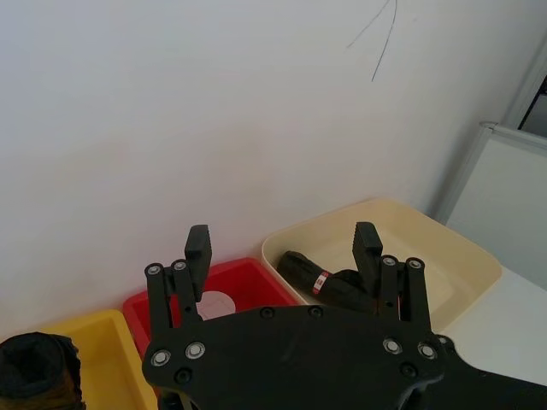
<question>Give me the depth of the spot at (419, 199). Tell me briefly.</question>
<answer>From the viewpoint of this photo, the spot at (419, 199) is 94.3 cm away.</answer>
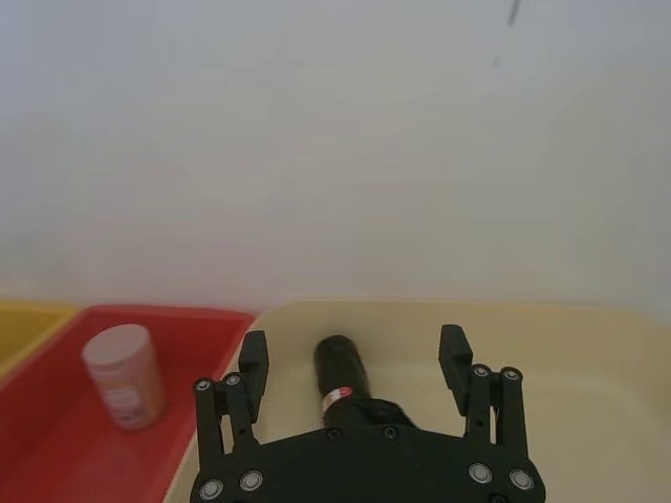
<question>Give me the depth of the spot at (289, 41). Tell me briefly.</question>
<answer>From the viewpoint of this photo, the spot at (289, 41) is 29.9 cm away.</answer>
